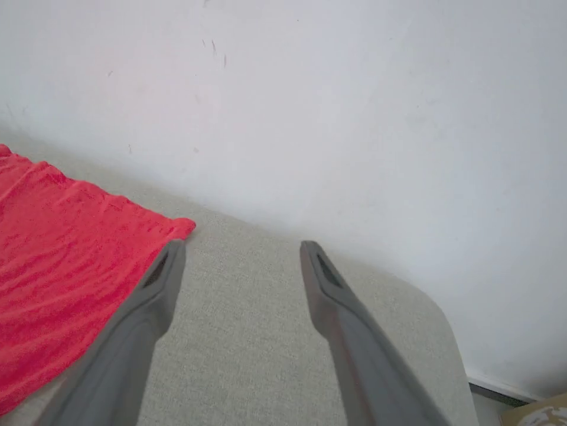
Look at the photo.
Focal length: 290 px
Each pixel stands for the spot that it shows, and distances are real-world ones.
Going straight from the point at x=114, y=186 to the point at x=485, y=220 covers 0.576 m.
Judging by eye, the point at x=166, y=38 is 0.378 m from the camera.
Weighing the point at x=437, y=38 against the point at x=209, y=70 for camera distance, the nearer is the point at x=437, y=38.
From the viewpoint of this photo, the point at x=485, y=220 is 0.486 m away.
The distance of the point at x=437, y=38 from the point at x=181, y=70 is about 0.327 m.
Going straight from the point at x=209, y=70 to the point at x=166, y=38 covers 0.071 m.
The point at x=114, y=186 appears at a camera distance of 0.418 m.
The depth of the point at x=181, y=70 is 0.404 m.
